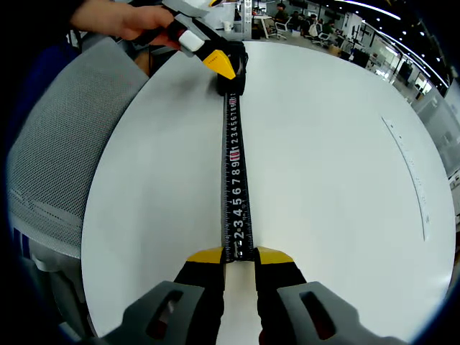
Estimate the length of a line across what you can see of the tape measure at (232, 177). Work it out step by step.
Actual size ≈ 2.3 cm
Edge pixels: (222, 177), (246, 177)
Apparent size = 246 − 222 = 24 px
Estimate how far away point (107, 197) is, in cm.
15.3
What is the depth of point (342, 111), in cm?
21.2
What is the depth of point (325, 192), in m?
0.148
